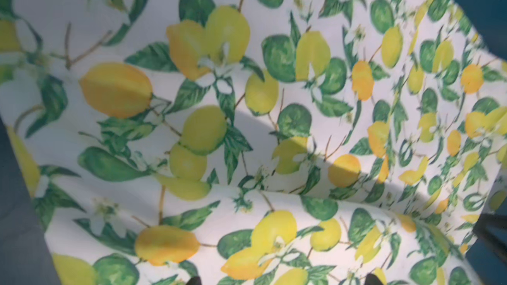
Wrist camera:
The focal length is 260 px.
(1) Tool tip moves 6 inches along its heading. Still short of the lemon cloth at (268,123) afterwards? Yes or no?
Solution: No
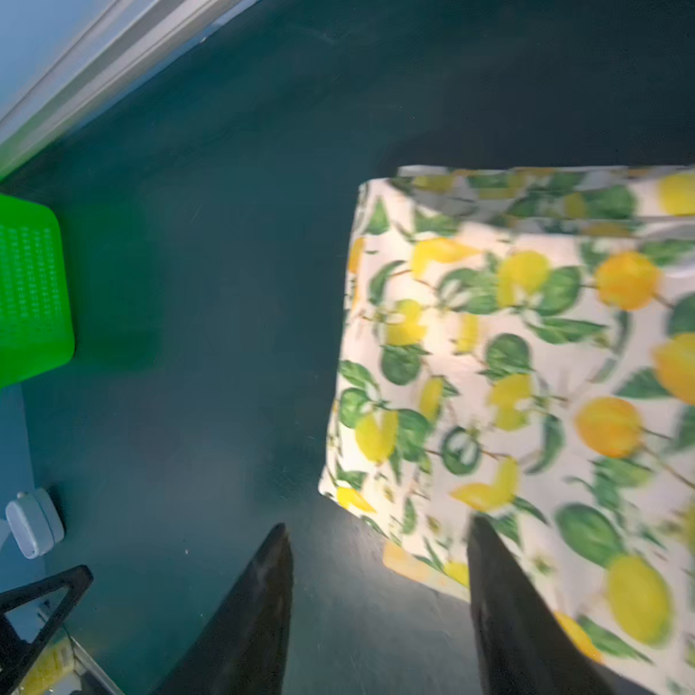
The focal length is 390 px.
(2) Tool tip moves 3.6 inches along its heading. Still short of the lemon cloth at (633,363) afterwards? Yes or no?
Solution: No
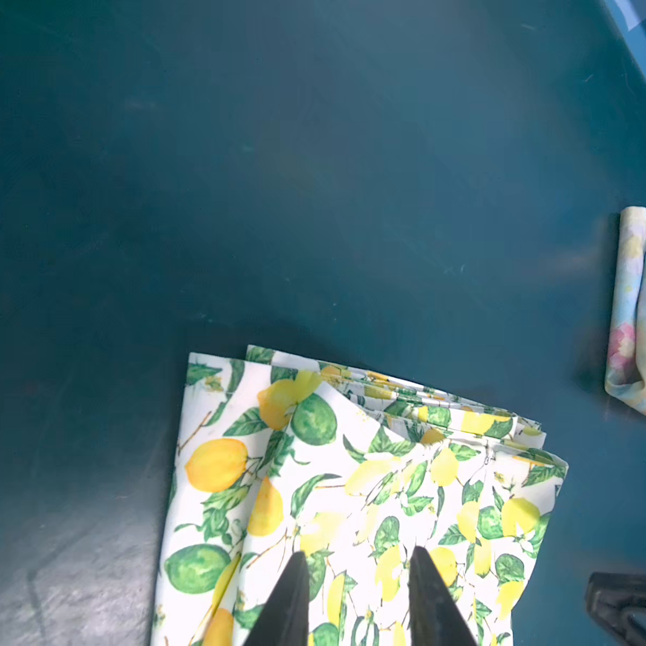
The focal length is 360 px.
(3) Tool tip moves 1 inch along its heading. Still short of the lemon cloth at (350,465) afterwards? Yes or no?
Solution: Yes
